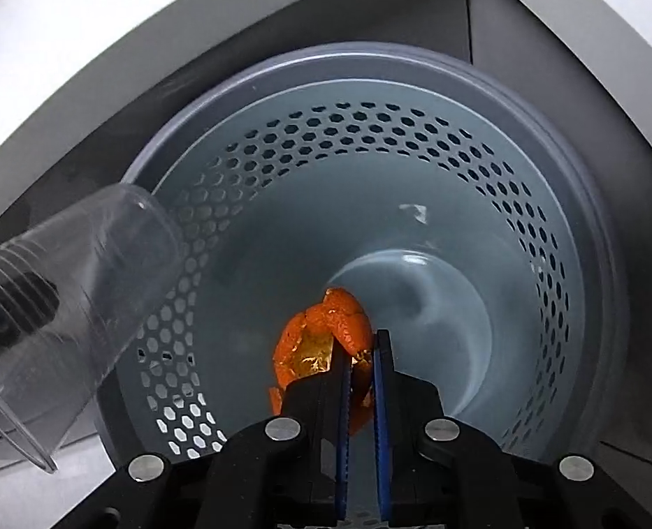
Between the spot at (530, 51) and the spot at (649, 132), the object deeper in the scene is the spot at (530, 51).
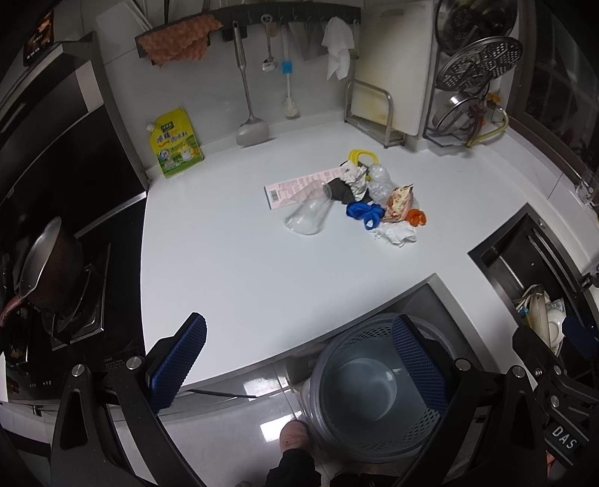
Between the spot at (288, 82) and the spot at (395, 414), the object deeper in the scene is the spot at (288, 82).
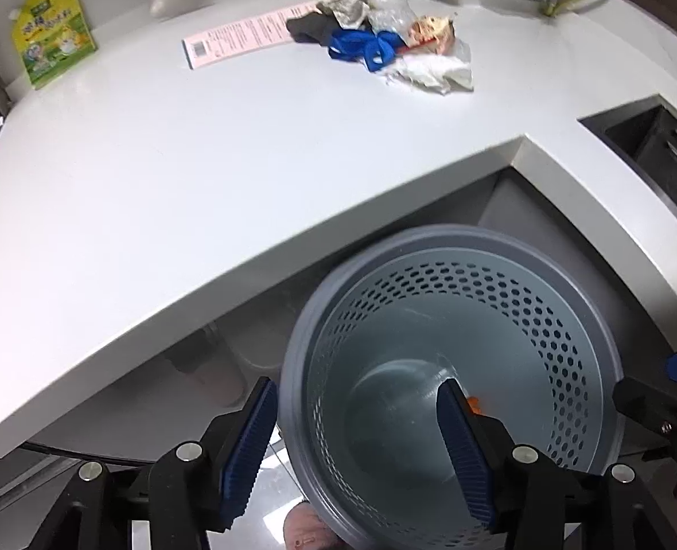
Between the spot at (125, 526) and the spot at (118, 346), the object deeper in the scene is the spot at (118, 346).
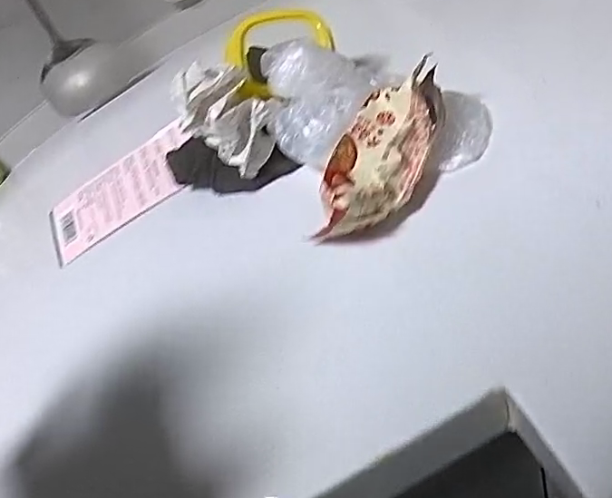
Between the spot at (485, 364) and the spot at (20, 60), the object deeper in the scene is the spot at (20, 60).
